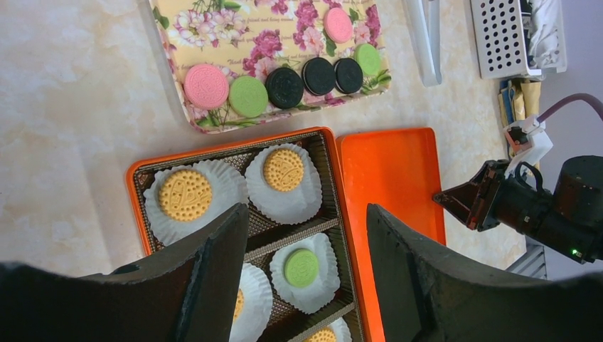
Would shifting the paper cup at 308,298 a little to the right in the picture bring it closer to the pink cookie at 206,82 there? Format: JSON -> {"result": "no"}
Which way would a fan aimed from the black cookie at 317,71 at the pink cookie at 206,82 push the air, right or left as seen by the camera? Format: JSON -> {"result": "left"}
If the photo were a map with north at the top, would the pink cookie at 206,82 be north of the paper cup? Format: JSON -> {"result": "yes"}
